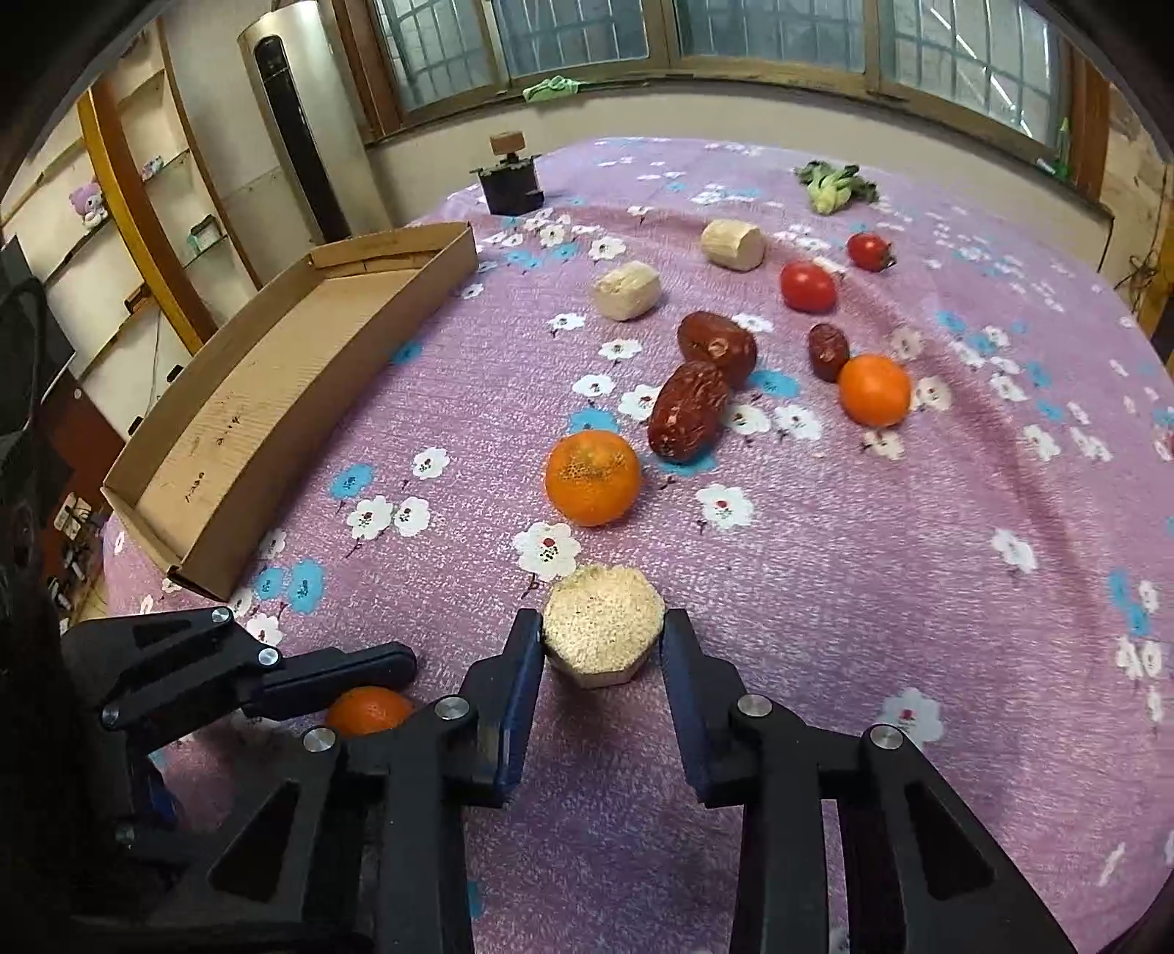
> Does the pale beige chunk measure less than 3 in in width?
Yes.
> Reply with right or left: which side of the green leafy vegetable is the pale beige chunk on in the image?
Left.
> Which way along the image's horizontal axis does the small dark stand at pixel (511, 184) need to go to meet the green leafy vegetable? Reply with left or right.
Right.
